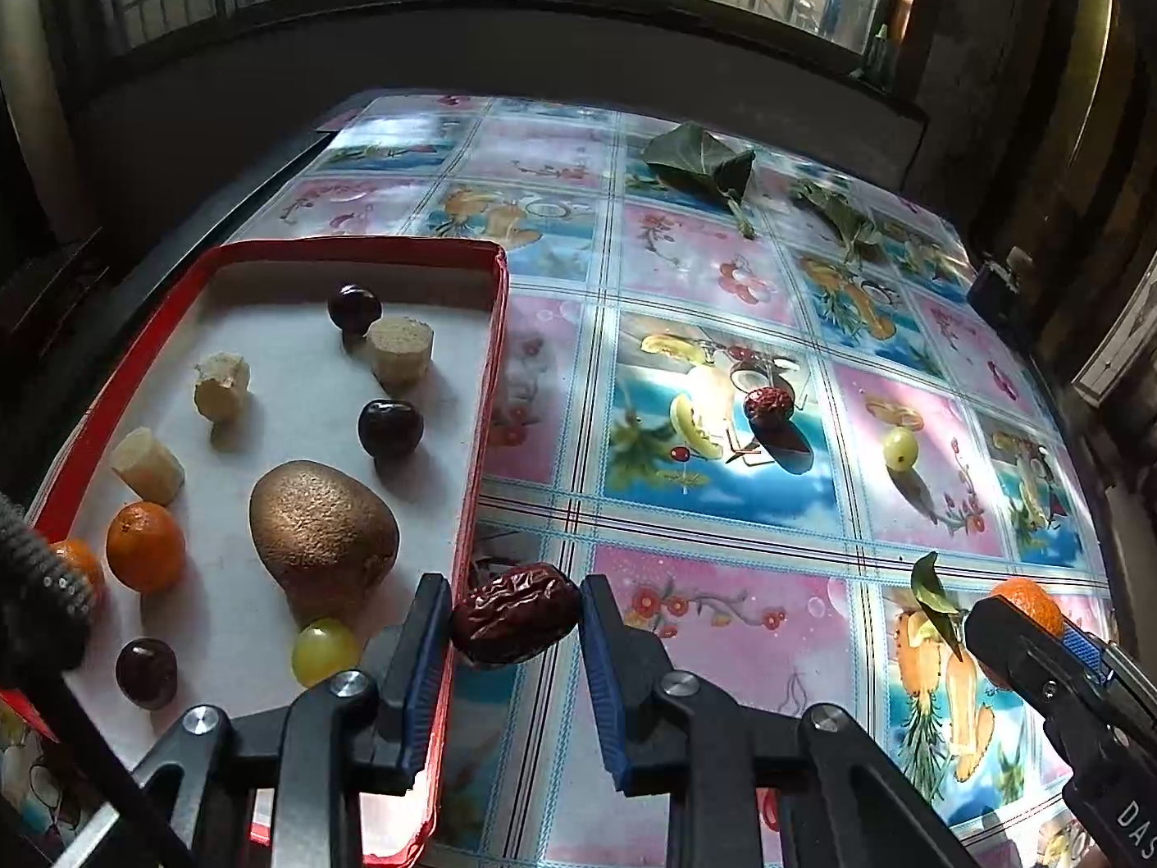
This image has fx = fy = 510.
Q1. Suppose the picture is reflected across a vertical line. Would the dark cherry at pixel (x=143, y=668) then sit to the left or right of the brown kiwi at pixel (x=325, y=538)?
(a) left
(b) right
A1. b

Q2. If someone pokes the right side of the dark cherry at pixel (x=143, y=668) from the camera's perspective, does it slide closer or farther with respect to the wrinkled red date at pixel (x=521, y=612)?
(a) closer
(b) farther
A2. b

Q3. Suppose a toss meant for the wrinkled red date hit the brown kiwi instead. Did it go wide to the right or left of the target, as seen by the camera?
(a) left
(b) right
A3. a

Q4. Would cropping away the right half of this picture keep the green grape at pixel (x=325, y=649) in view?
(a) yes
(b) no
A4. a

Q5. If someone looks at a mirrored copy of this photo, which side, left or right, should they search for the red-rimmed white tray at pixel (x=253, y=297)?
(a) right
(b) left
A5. a

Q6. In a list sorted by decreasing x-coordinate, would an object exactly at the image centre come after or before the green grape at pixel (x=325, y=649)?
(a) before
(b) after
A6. a

